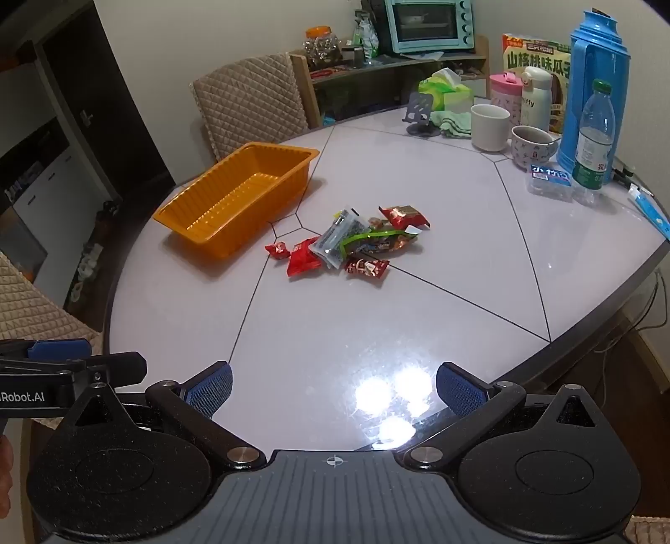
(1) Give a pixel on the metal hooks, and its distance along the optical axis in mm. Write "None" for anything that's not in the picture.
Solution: None
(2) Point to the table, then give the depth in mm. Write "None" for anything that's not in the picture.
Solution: <418, 317>, 355 mm
